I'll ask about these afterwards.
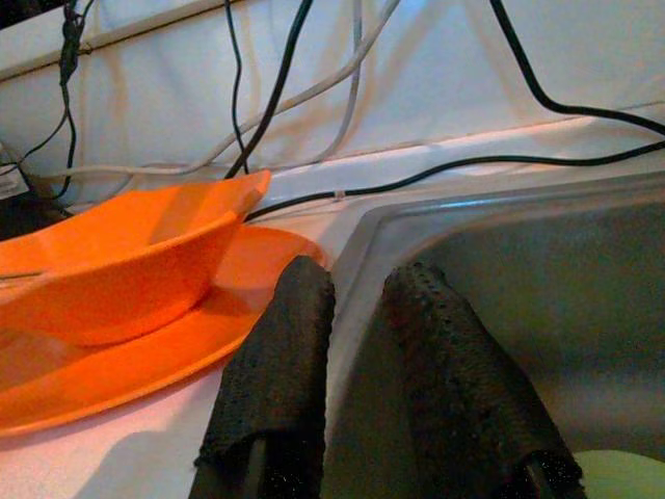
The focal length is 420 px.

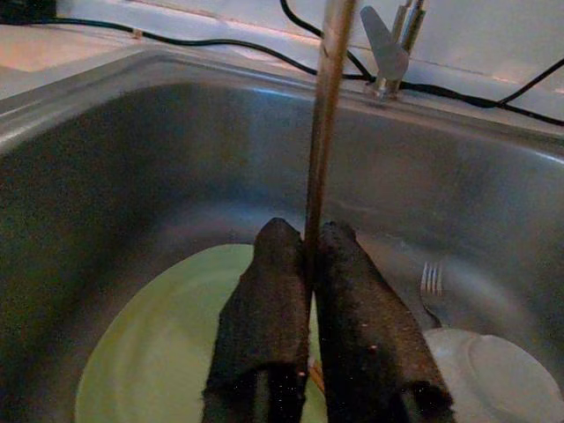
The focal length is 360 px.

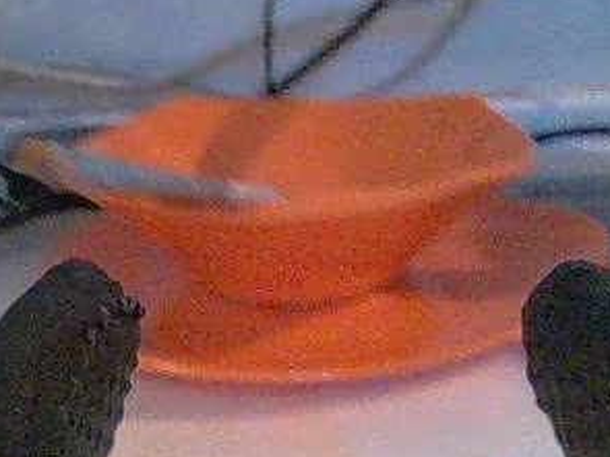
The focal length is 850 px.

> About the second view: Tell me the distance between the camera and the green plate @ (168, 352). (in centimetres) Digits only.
26.7
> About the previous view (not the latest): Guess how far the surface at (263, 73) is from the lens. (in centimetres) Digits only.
38.5
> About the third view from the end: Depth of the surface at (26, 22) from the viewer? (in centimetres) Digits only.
43.6
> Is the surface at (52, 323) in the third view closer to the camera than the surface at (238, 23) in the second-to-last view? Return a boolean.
True
